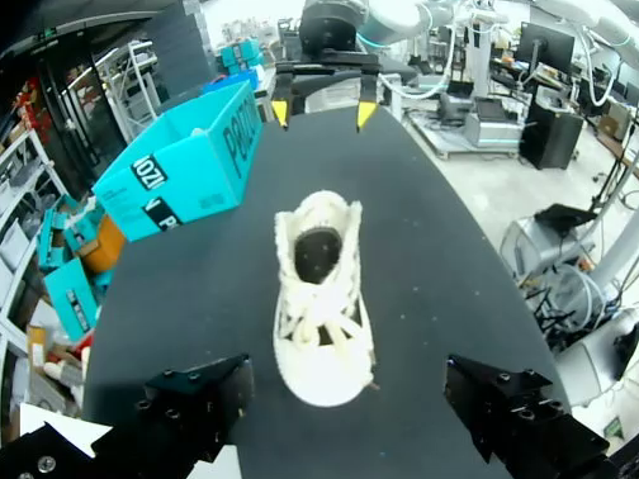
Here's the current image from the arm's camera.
### Work out how far the point at 502,232 is from the camera's viewpoint. (Unit: inches)
Its depth is about 48.0 inches.

### For the point at 188,166 and the point at 355,442, which is farther from the camera?
The point at 188,166, by depth.

### What is the depth value of the point at 432,148? (Unit: inches)
I'd say 73.1 inches.

### How far from the camera would you say the point at 415,107 is? (Unit: inches)
About 96.5 inches.

